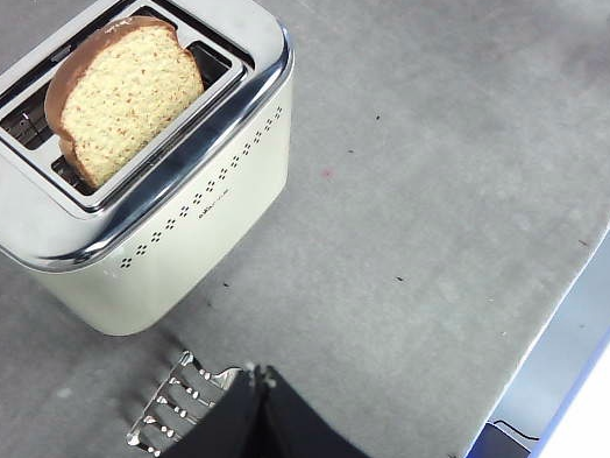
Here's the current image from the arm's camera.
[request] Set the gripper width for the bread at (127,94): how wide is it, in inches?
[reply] 2.9
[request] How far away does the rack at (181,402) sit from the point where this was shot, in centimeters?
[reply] 46.7
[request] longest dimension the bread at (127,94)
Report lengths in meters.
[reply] 0.103
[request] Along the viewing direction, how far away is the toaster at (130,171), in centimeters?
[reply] 34.5
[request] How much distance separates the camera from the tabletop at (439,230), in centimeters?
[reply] 52.6
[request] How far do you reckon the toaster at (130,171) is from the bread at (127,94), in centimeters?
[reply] 4.8
